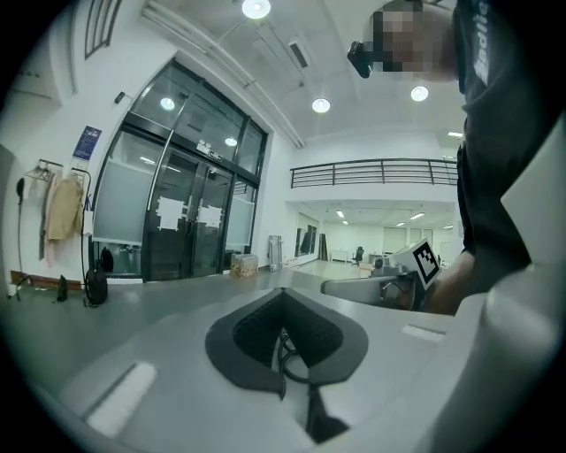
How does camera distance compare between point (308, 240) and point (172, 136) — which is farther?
point (308, 240)

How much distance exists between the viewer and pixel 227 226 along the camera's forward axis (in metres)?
2.834

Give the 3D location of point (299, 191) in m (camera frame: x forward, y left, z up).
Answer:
(4.175, -0.527, 1.073)

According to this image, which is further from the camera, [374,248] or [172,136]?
[374,248]

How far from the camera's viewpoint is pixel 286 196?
4381 millimetres

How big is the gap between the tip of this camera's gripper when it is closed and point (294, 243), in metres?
5.058

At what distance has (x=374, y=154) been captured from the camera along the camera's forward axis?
3172mm

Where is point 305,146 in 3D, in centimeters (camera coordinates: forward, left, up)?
(448.1, -83.8, 290.8)

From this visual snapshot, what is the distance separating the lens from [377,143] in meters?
3.150

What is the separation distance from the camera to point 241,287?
2.292 metres

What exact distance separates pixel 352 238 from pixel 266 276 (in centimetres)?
577.8

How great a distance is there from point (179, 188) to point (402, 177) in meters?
5.071

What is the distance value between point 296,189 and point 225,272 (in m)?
3.166

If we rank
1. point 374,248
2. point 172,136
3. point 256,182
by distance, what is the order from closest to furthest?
1. point 172,136
2. point 256,182
3. point 374,248

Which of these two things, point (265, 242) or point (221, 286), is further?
point (265, 242)

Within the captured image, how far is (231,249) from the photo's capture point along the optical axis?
306.0 cm

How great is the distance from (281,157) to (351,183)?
229.8 cm

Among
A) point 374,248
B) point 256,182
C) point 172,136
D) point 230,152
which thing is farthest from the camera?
point 374,248

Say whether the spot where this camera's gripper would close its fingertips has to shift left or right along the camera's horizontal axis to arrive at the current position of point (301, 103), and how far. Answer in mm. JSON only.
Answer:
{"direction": "right", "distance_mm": 507}

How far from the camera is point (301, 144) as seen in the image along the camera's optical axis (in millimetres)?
4419

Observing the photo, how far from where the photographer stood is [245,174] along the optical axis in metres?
3.123

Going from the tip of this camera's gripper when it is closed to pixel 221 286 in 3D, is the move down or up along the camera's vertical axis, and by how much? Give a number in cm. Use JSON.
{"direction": "down", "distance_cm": 104.3}

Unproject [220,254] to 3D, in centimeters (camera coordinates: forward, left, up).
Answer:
(272.6, 135.7, -64.2)

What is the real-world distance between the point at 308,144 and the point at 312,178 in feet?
4.822

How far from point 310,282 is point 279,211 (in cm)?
228.0

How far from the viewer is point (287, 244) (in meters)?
4.709

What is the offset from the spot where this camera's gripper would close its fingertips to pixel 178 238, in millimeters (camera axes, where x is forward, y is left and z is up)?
(1867, 1832, -181)
